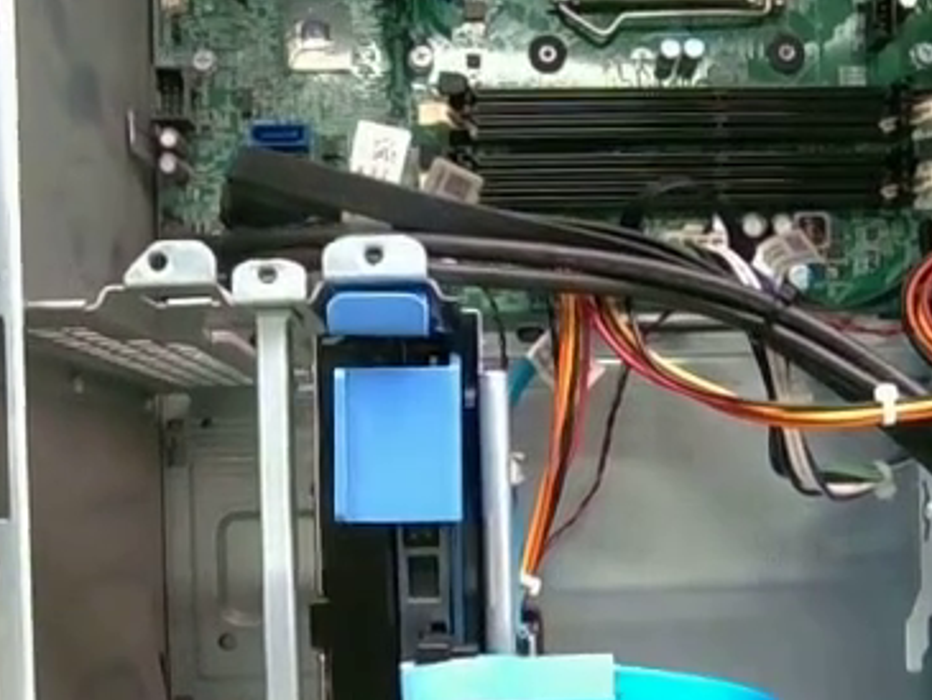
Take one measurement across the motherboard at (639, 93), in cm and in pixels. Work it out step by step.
Real size ≈ 23.0 cm
Endpoints: (159, 93), (923, 93)
Size in pixels = 923 - 159 = 764 px
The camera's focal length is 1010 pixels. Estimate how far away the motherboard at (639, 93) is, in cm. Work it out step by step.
Depth = focal length · real size / size in pixels = 1010 · 23.0 / 764 = 30.4 cm
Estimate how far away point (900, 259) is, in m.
0.314
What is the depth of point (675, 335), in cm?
32.5
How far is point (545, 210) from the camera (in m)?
0.305
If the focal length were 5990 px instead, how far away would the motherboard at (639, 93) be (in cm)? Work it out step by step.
Depth = focal length · real size / size in pixels = 5990 · 23.0 / 764 = 180.3 cm
